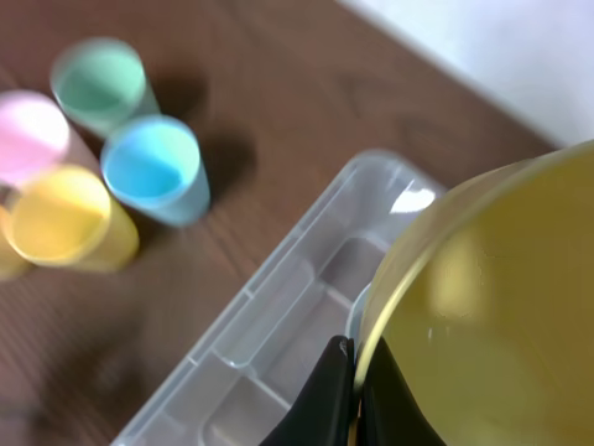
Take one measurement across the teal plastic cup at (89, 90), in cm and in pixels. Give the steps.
True span ≈ 7.3 cm
Edges: (61, 104), (142, 67)
Span in pixels = √((142 - 61)² + (104 - 67)²) = 89 px
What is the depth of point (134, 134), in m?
0.33
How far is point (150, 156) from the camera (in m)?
0.36
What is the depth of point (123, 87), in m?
0.38
